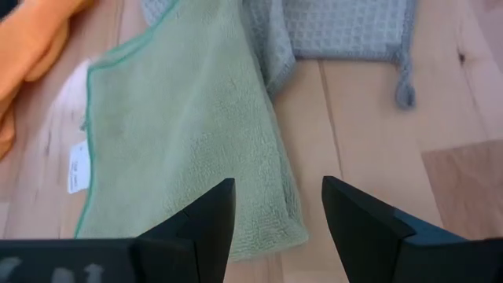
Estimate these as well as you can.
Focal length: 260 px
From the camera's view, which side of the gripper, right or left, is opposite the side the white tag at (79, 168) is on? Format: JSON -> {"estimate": "right"}
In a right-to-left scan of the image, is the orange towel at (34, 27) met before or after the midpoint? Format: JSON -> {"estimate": "after"}
